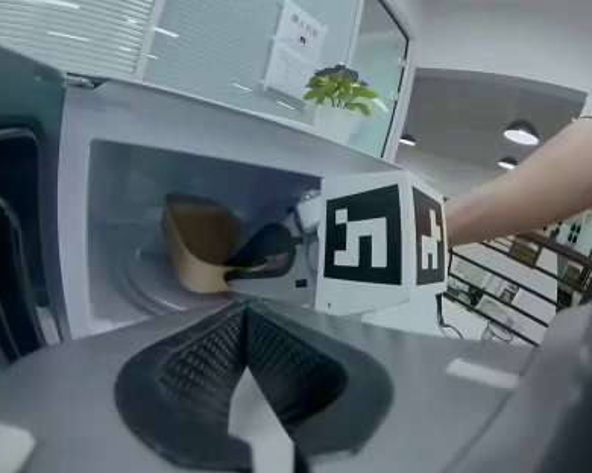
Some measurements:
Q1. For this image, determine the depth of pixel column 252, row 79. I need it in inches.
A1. Depth: 32.3in.

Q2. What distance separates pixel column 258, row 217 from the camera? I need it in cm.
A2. The camera is 22.7cm from pixel column 258, row 217.

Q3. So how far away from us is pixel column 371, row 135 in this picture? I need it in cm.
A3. Depth: 184.1cm.

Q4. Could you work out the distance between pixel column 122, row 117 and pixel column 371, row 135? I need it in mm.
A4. Roughly 2068mm.

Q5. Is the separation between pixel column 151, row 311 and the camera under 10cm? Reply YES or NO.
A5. NO

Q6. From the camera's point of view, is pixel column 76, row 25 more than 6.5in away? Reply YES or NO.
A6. YES

